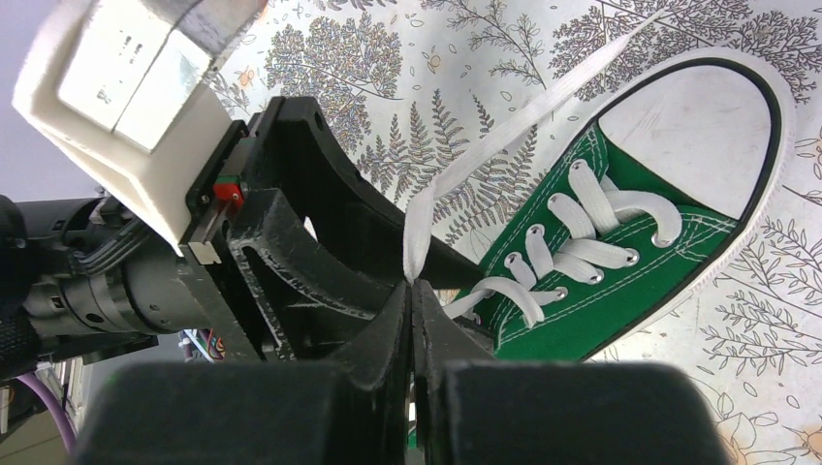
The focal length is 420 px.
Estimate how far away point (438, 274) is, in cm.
19.8
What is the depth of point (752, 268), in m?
0.196
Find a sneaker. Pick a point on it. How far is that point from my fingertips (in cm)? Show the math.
Where the fingertips would meet: pixel (412, 288), depth ≈ 14.9 cm
Sneaker: pixel (638, 217), depth ≈ 18.0 cm
Forward = object depth - fingertip depth = 18.0 - 14.9 = 3.1 cm
Right of the fingertips ≈ 9.7 cm
Down from the fingertips ≈ -2.7 cm
Distance = √(forward² + right² + down²) = √(3.1² + 9.7² + (-2.7)²) = 10.5 cm
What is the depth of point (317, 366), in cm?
3.4
